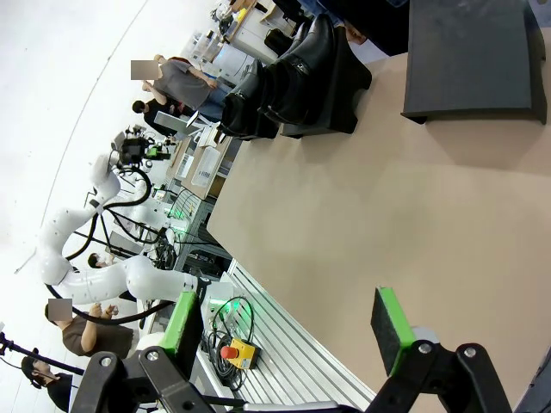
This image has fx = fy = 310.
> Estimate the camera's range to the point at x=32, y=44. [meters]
2.383 meters.
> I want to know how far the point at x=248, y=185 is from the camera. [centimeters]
104.3 centimeters.
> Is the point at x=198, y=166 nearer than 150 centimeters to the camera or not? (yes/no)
No.
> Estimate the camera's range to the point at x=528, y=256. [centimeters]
26.2 centimeters.
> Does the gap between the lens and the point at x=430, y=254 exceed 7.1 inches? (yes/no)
Yes.
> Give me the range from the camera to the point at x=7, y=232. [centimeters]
263.5 centimeters.
